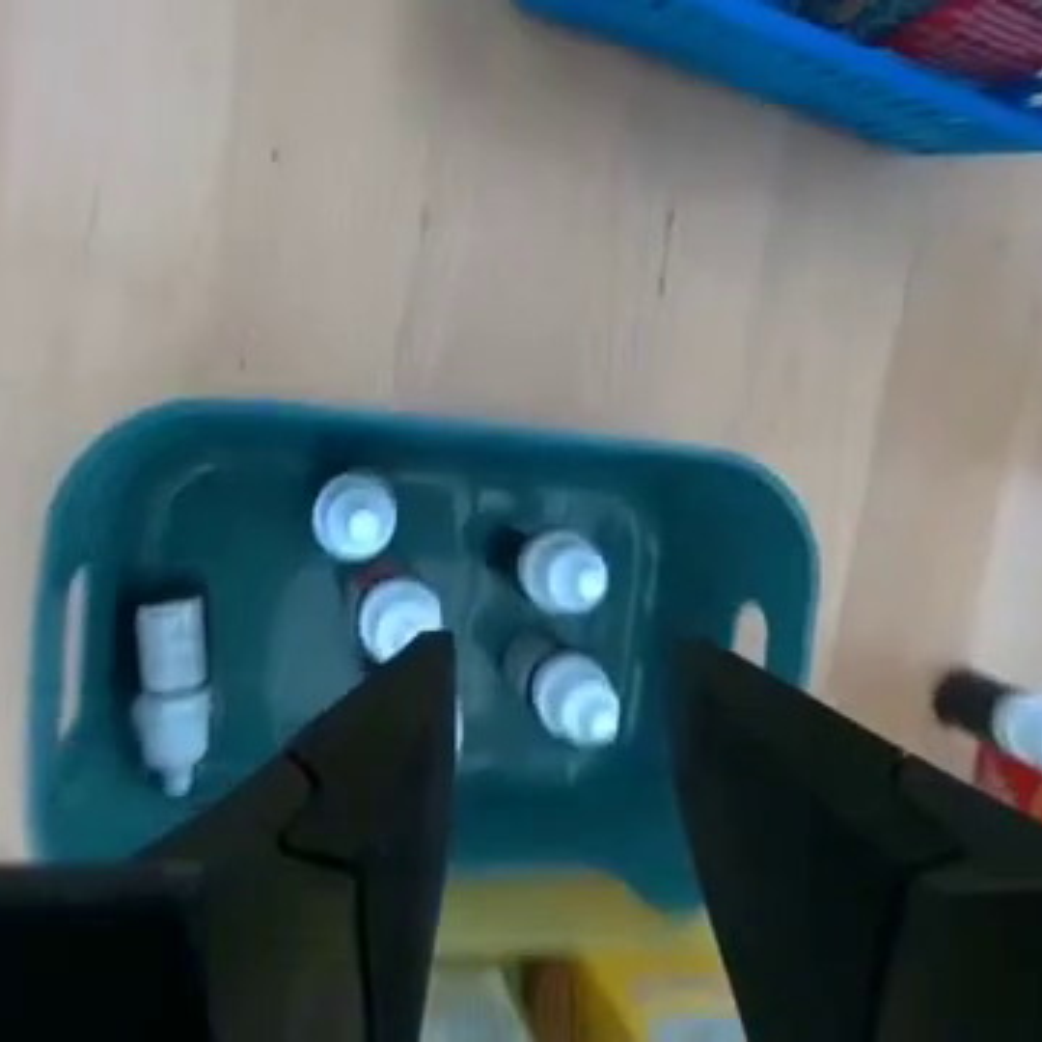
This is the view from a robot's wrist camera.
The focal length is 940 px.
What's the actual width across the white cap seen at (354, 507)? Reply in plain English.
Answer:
The white cap seen at (354, 507) measures 0.017 m across.
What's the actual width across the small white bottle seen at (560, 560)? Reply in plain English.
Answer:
The small white bottle seen at (560, 560) measures 0.021 m across.
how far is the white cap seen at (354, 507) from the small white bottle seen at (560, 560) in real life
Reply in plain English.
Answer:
The estimated distance from the white cap seen at (354, 507) to the small white bottle seen at (560, 560) is 0.047 m.
